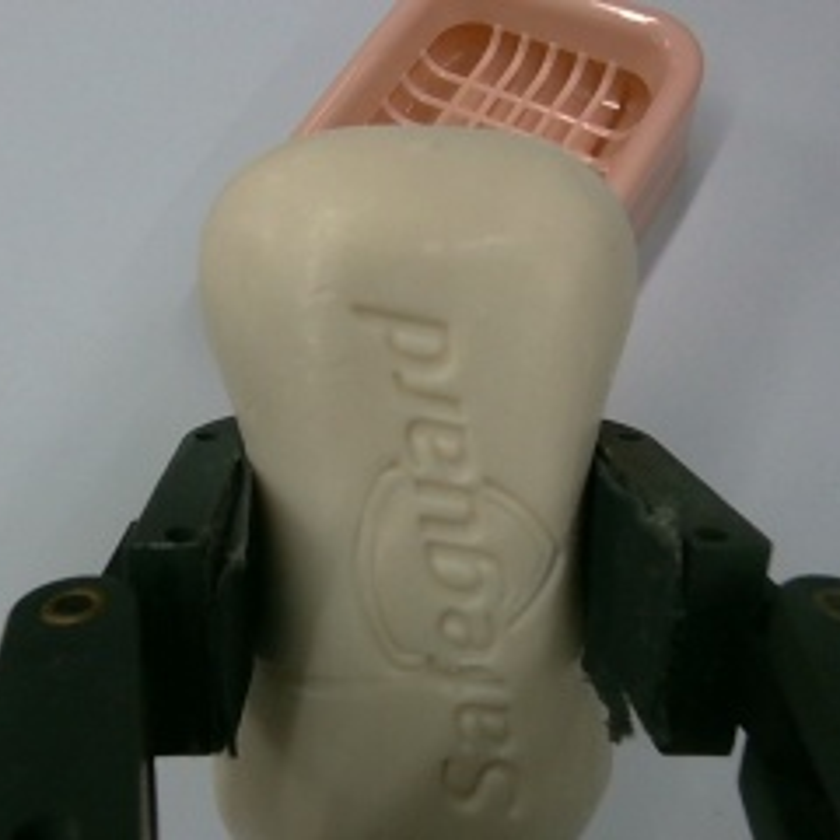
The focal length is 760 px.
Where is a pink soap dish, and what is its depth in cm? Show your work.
Position in the image: (568, 71)
Edges: (370, 42), (687, 131)
Size in the image = sqrt((687 - 370)^2 + (131 - 42)^2) = 329 px
Physical size ≈ 9.3 cm
Distance = focal length * physical size / size in the image = 760 * 9.3 / 329 = 21.5 cm
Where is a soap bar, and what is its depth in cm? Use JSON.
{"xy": [418, 288], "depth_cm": 7.8}
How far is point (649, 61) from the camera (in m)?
0.20
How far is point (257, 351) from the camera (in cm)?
8.3
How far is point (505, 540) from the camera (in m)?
0.08
